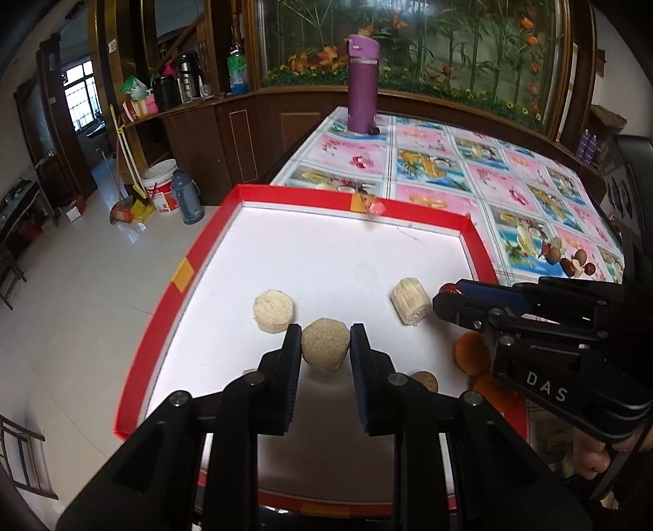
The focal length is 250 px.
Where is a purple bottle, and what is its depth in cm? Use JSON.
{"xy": [361, 85], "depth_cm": 40.0}
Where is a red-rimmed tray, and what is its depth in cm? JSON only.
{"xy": [196, 261], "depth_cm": 19.4}
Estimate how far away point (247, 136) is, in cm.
127.9
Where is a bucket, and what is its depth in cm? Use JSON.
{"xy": [161, 184], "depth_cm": 136.6}
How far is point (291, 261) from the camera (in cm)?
22.0
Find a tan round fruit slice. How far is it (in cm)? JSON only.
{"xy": [325, 344], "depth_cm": 11.1}
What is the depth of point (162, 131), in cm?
146.6
